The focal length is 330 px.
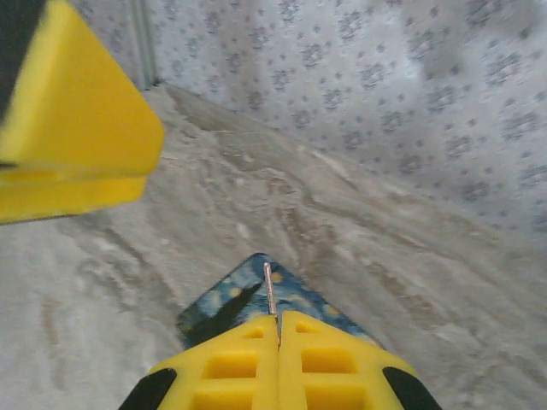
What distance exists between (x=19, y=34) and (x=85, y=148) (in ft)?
0.07

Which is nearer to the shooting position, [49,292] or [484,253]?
[49,292]

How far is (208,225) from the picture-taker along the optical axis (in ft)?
1.68

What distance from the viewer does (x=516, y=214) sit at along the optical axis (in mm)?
557

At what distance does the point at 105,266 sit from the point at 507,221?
2.110 ft

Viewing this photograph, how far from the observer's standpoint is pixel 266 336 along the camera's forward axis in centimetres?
8.0

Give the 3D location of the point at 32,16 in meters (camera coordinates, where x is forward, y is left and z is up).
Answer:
(0.062, 0.045, 0.035)

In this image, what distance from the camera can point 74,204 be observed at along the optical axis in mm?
131

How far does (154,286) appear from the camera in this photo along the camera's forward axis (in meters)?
0.43

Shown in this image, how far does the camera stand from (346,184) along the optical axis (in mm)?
610

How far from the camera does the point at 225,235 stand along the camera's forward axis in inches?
19.66

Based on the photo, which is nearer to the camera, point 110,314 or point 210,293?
point 210,293

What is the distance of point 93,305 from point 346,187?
0.43 m

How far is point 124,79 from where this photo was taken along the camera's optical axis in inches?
3.07

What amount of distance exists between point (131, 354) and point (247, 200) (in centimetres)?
28.1

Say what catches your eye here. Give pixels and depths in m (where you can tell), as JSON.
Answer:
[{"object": "key", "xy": [270, 286]}, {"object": "box", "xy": [231, 299], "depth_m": 0.344}]

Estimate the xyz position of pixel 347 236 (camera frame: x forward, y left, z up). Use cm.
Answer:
(52.0, -11.3, -4.8)

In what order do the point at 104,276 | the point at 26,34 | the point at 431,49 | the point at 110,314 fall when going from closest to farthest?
the point at 26,34
the point at 110,314
the point at 104,276
the point at 431,49
